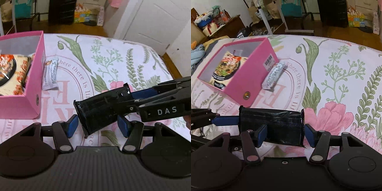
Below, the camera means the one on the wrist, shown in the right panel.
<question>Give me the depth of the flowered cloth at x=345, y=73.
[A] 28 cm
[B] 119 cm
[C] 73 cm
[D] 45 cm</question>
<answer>[A] 28 cm</answer>
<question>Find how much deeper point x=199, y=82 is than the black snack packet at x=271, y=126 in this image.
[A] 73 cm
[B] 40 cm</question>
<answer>[B] 40 cm</answer>
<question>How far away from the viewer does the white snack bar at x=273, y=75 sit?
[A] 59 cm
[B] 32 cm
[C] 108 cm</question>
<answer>[B] 32 cm</answer>
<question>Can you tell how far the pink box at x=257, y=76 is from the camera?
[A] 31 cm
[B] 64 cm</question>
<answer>[A] 31 cm</answer>
